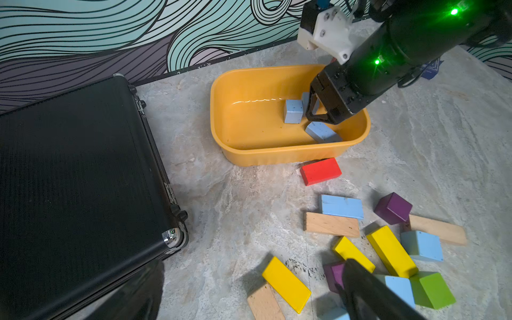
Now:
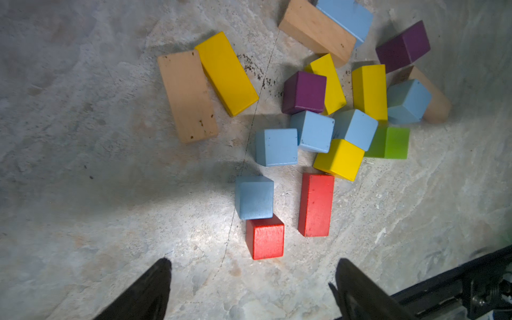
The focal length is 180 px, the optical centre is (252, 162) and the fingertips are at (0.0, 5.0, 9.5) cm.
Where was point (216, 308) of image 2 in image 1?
out of view
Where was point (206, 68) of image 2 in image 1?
[273, 286]
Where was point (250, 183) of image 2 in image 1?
out of view
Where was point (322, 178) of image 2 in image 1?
out of view
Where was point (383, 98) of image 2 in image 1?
[401, 249]
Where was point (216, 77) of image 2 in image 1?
[280, 289]
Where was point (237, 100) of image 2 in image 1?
[298, 300]
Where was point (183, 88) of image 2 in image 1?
[266, 315]
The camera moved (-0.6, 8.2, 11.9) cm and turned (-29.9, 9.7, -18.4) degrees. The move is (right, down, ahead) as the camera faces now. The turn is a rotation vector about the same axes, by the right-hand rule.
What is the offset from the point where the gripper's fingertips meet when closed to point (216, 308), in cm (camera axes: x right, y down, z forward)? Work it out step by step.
In image 1: out of view, so can't triangulate
Estimated depth ≈ 18.3 cm
Right of the camera ≈ -3.7 cm
Down from the camera ≈ 14.0 cm
From the fingertips = (right, down, depth) - fingertips = (-3.7, 14.0, 18.3) - (0.0, 5.0, 9.5) = (-3.7, 9.0, 8.8) cm
Is that point where the fingertips would close? no
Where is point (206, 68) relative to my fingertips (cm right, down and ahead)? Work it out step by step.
In image 1: (273, 286)
Lens distortion: small, but non-square pixels can throw off triangulation
Estimated depth ≈ 14.9 cm
Right of the camera ≈ -3.9 cm
Down from the camera ≈ -7.3 cm
From the fingertips = (right, down, depth) - fingertips = (-3.9, -7.3, 14.9) - (0.0, 5.0, 9.5) = (-3.9, -12.3, 5.4) cm
Is that point where the fingertips would close? no
